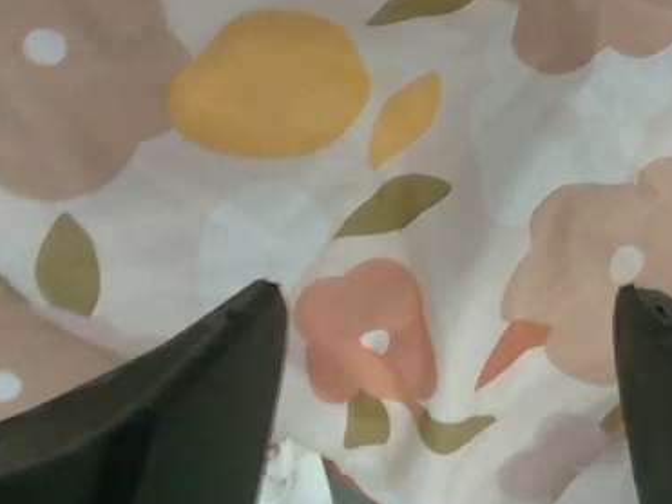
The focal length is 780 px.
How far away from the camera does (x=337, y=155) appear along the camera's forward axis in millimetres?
224

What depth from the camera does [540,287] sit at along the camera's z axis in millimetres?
222

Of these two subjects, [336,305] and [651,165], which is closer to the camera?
[651,165]

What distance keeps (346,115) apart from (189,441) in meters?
0.127

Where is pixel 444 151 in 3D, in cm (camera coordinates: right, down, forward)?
(3.1, -2.8, 21.6)

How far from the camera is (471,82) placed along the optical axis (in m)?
0.208

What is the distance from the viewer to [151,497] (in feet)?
0.327

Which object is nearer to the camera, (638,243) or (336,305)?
(638,243)

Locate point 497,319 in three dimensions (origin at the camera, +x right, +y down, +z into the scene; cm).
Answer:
(4.8, 2.0, 22.8)

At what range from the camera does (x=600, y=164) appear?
212mm

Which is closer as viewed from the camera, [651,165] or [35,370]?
[651,165]

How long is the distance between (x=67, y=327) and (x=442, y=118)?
12.7 centimetres

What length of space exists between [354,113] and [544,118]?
0.174 ft

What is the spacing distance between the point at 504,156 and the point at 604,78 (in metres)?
0.036

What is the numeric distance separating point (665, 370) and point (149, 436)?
77 mm

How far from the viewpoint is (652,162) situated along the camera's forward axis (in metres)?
0.212

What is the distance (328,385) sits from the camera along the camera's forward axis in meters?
0.252

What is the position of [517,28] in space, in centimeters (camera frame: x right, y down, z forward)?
(5.0, -6.1, 20.7)

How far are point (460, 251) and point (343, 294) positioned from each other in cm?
3.8

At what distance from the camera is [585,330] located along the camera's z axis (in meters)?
0.225

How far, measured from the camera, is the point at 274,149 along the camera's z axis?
224 mm
